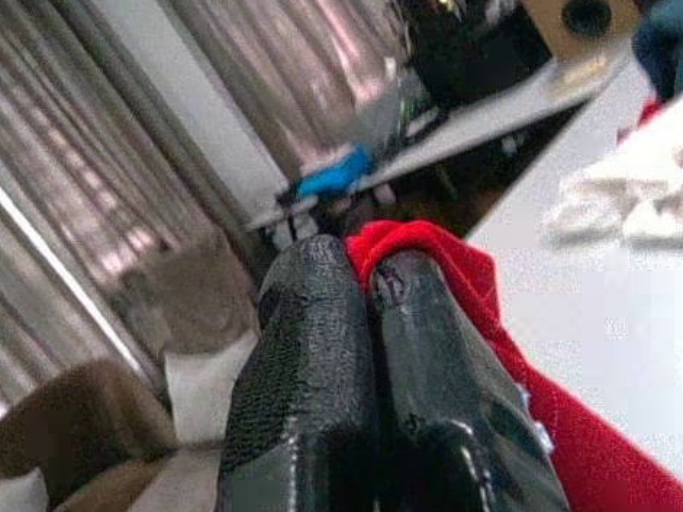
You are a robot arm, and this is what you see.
How far does the camera sit from the cloth at (448, 261) (cm)? Round it.
Seen from the camera, the cloth at (448, 261) lies at a depth of 9 cm.
Tell me how far into the scene the spot at pixel (312, 348) sits, measured from the camera. (Unit: cm) Round it.
Along the camera's viewing axis, the spot at pixel (312, 348) is 7 cm out.
Report the point-to-point distance between the cloth at (448, 261) and the spot at pixel (682, 64). (Unit: cm) Round it.
Taking depth into account, the cloth at (448, 261) and the spot at pixel (682, 64) are 66 cm apart.
Roughly how much farther back than the spot at pixel (650, 147) is the spot at pixel (495, 221) (cm)? Round it.
The spot at pixel (495, 221) sits deeper in the scene than the spot at pixel (650, 147), by 22 cm.
How far does the spot at pixel (648, 148) lie from the point of view of this shot (cm)? Round it.
The range from the camera to the spot at pixel (648, 148) is 59 cm.
At what distance from the camera does the spot at pixel (605, 74) appear (cm)? Round it.
The spot at pixel (605, 74) is at a depth of 109 cm.
